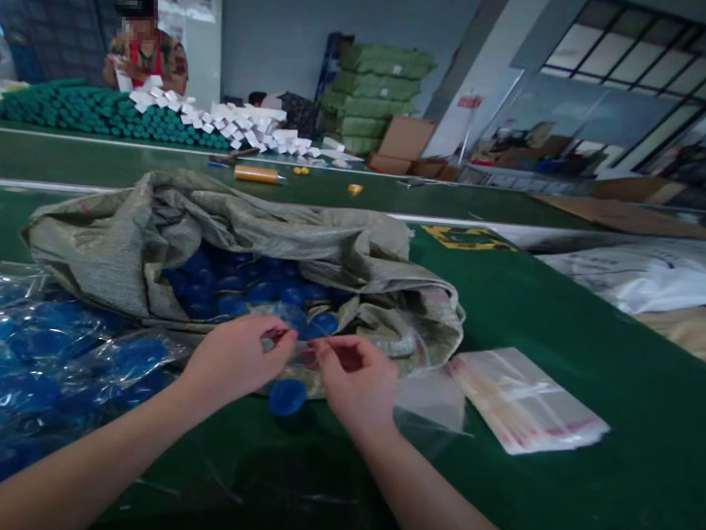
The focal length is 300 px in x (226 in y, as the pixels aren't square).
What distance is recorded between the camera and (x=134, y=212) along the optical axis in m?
0.369

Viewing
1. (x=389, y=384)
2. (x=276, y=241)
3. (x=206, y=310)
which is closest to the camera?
(x=389, y=384)

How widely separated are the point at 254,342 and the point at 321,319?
0.230 meters

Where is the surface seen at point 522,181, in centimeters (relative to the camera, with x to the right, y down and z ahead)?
(107.1, -70.8, 242.0)

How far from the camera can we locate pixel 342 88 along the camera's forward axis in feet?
11.734

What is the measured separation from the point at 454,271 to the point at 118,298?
0.731 metres

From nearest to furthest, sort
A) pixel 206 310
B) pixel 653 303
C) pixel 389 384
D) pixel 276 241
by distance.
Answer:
pixel 389 384 < pixel 206 310 < pixel 276 241 < pixel 653 303

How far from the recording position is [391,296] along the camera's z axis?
0.569 metres

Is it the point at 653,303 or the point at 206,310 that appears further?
the point at 653,303

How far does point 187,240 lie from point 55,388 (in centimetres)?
32.9

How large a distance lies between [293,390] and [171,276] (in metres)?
0.299

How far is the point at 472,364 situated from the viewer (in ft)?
1.547

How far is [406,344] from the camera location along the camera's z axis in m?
0.466

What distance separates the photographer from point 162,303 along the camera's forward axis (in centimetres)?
34.6

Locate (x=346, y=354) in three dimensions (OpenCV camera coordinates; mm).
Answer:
(-6, 124, 313)

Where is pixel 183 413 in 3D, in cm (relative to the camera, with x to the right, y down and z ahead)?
(-12.3, 14.5, 18.6)

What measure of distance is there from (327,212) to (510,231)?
847 mm

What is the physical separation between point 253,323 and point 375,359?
0.124 m

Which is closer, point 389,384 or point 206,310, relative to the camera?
point 389,384

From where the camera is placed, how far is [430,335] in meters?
0.524

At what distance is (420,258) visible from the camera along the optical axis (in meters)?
0.852

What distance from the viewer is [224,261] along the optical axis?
0.544 m
